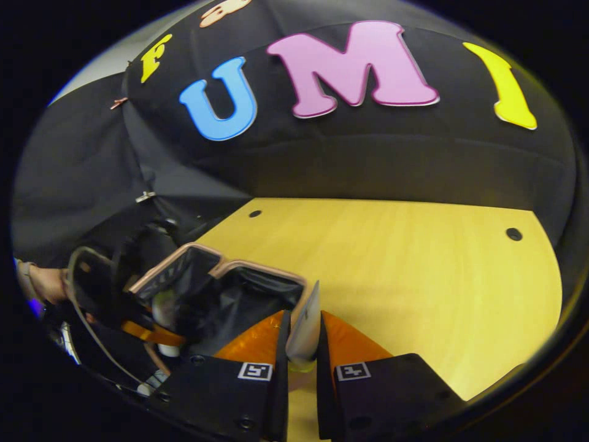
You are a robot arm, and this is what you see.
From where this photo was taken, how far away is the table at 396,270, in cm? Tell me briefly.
Measured from the camera, the table at 396,270 is 34.6 cm away.

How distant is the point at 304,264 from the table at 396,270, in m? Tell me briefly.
The distance separating the table at 396,270 and the point at 304,264 is roughly 0.203 m.

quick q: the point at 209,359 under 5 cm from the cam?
No

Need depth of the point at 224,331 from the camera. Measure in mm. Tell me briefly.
The point at 224,331 sits 279 mm from the camera.

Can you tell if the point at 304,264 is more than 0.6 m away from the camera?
No

